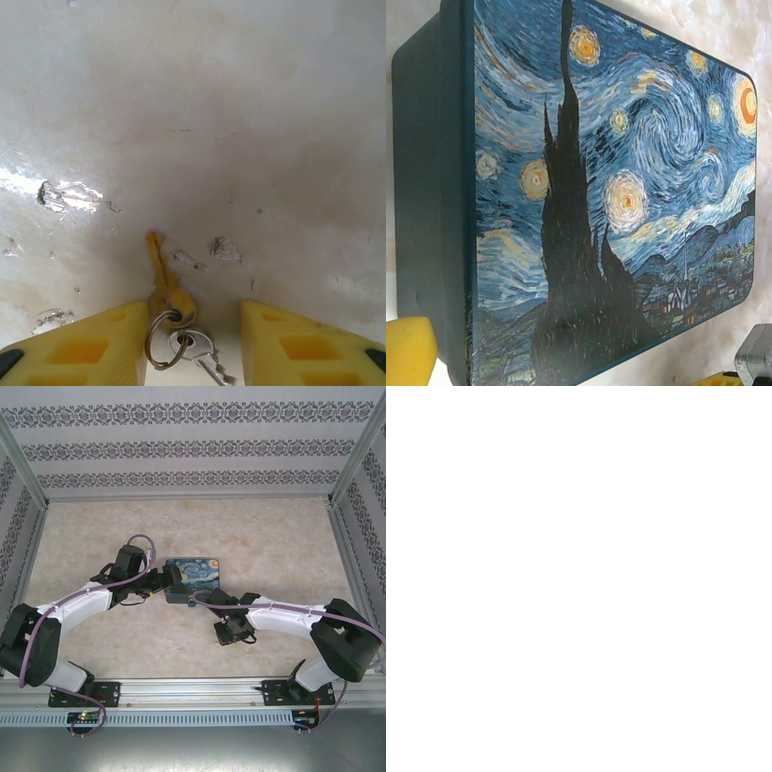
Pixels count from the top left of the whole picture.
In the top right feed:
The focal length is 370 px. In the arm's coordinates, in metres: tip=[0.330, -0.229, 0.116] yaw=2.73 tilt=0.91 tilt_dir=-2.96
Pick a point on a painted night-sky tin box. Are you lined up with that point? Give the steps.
Painted night-sky tin box: at (622, 182)
Spot straight below the gripper: (542, 315)
Offset right in the image ≈ 0.034 m
Offset up in the image ≈ 0.043 m
Image right, in the arm's axes = (cos(yaw), sin(yaw)) = (cos(2.73), sin(2.73)) = (-0.916, 0.400)
Image up, in the arm's axes = (-sin(yaw), cos(yaw)) = (-0.400, -0.916)
Move = offset right × image right + offset up × image up = 0.034 × (-0.916, 0.400) + 0.043 × (-0.400, -0.916) = (-0.048, -0.026) m
Target = tip + move = (0.330, -0.229) + (-0.048, -0.026) = (0.282, -0.255) m
Length of the move = √((-0.048)² + (-0.026)²) = 0.055 m
Lined up (within 0.02 m)? 0.055 ≥ 0.02, so no
